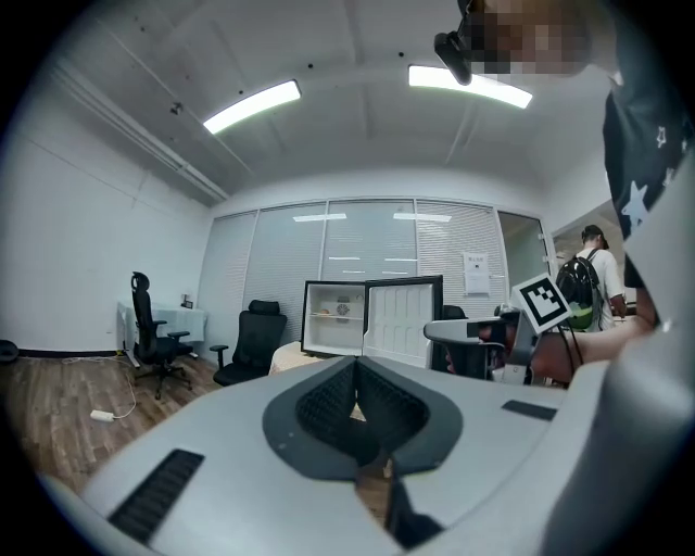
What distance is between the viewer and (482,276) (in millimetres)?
1588

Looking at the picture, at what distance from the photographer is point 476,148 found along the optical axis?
1.810 metres

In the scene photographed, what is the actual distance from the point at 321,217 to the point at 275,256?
787mm

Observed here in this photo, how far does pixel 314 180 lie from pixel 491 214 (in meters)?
2.470

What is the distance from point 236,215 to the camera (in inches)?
89.92

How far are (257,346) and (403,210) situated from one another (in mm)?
2237

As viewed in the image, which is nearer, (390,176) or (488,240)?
(488,240)

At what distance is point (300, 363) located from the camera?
2.740ft

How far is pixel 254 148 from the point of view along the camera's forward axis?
2.180 meters

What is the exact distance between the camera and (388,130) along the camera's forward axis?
1.986 meters

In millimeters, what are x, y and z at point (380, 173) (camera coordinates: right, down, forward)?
(403, -1418, 1989)

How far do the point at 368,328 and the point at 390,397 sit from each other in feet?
2.641

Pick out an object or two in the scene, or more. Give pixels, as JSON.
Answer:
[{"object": "fridge", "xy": [333, 317]}]

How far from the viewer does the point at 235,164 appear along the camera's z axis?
2.220 m

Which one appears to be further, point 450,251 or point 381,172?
point 381,172

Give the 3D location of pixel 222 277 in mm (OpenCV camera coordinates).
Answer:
(-1937, -1, 2100)

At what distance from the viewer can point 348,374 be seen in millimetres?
95

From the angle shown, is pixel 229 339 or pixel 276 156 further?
pixel 276 156
